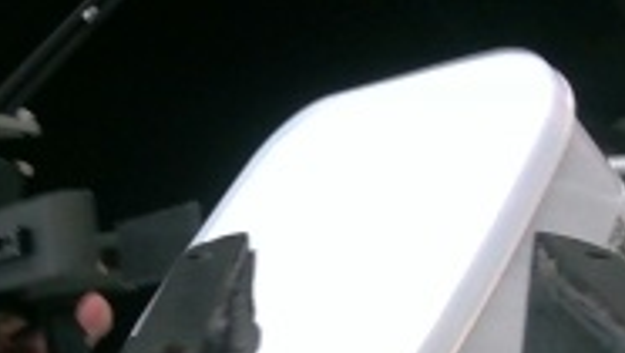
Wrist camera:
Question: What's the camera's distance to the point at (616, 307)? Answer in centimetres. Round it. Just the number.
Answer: 8

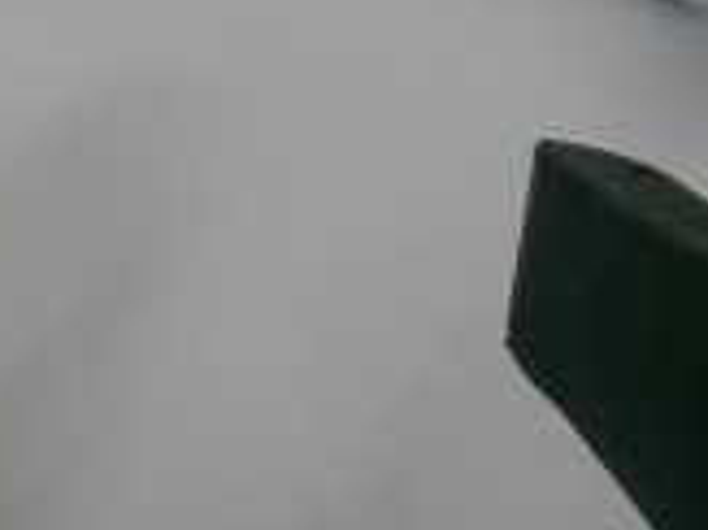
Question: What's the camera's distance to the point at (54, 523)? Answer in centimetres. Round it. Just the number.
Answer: 15

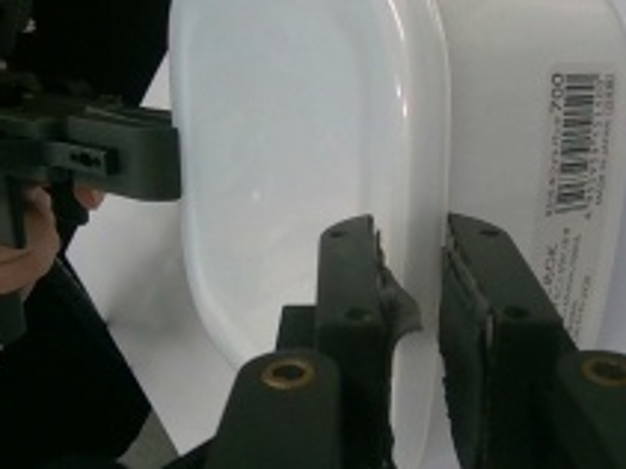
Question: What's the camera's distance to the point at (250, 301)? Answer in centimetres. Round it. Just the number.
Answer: 19

